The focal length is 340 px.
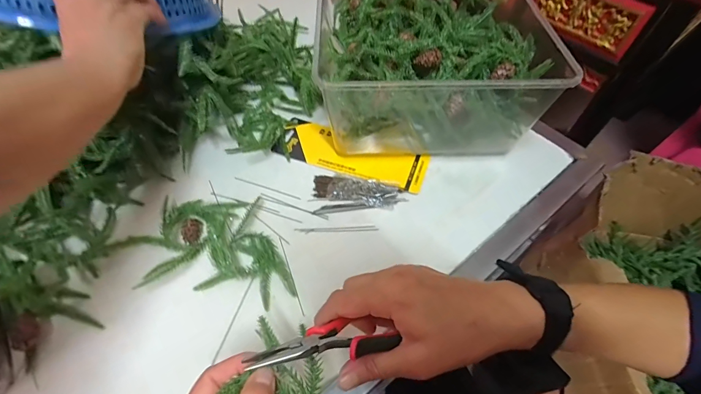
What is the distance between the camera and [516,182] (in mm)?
493

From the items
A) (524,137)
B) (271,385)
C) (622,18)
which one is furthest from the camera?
(622,18)

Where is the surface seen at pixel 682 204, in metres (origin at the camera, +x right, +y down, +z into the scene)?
(0.894, 0.019, 0.922)

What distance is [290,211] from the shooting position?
446mm

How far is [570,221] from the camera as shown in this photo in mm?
855

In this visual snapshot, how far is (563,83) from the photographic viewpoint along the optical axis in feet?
1.202

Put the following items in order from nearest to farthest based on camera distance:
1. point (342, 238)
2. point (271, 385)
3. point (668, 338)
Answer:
1. point (271, 385)
2. point (668, 338)
3. point (342, 238)

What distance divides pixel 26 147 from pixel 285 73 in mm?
432

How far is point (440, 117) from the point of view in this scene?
0.460m

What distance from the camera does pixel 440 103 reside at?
1.543 feet

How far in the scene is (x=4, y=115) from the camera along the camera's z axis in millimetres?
200

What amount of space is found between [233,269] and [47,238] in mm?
225

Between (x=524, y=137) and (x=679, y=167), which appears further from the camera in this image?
(x=679, y=167)

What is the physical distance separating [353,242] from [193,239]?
0.627 feet

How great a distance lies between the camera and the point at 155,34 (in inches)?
16.96

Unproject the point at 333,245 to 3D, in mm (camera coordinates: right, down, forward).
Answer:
(-21, 59, 418)

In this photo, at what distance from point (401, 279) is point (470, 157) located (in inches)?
12.72

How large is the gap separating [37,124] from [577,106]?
3.484 feet

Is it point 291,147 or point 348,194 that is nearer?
point 348,194

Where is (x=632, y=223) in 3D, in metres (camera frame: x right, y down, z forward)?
(0.854, 0.081, 1.039)

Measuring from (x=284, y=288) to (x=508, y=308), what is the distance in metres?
0.240

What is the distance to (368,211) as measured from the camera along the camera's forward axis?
1.461 ft

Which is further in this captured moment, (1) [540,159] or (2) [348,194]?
(1) [540,159]
